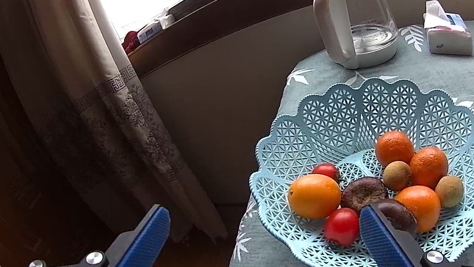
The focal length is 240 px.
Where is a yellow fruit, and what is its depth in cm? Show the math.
Pixel: (314, 195)
Opposite edges: (314, 174), (314, 218)
Span in the image = 218 - 174 = 44 px
Physical span ≈ 3.6 cm
Depth = focal length * physical span / span in the image = 240 * 3.6 / 44 = 19.6 cm
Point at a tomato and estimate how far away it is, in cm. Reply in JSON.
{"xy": [342, 223], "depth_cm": 16.0}
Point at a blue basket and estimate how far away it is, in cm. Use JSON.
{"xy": [335, 126], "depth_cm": 26.2}
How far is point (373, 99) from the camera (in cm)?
25.2
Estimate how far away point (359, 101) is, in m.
0.258
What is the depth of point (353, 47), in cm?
38.3
